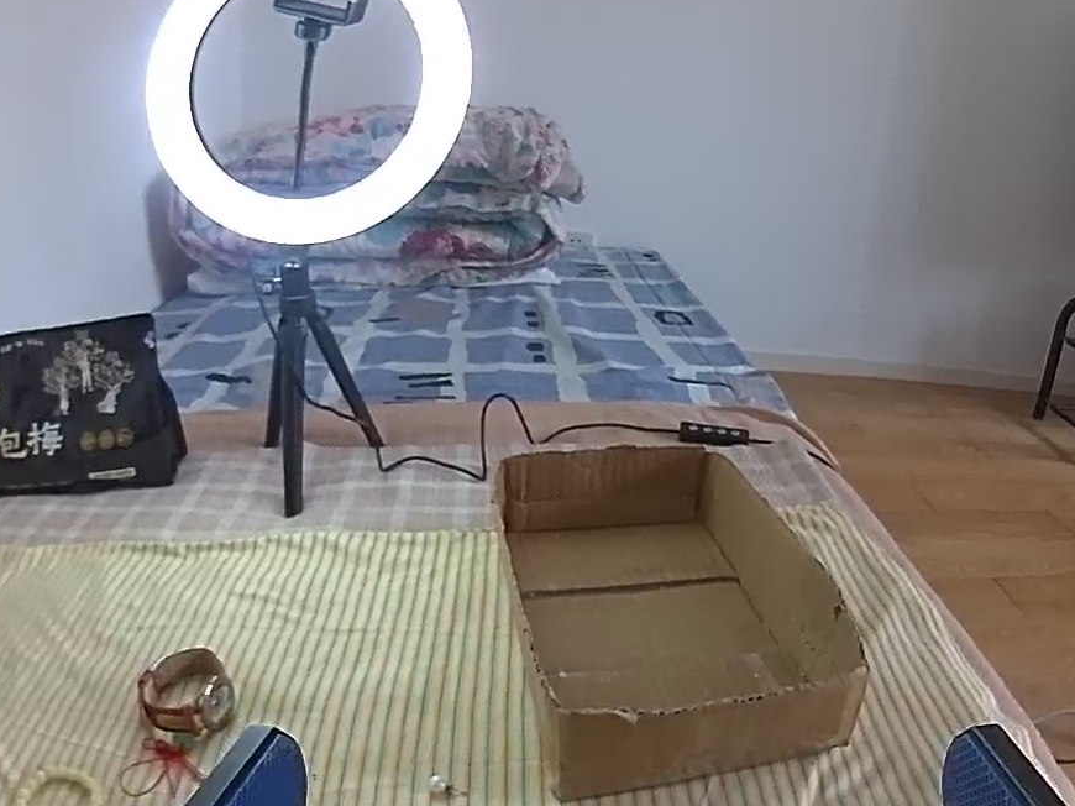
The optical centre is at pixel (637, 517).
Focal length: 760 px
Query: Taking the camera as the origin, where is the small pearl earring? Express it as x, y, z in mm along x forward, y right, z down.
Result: (350, -91, 134)
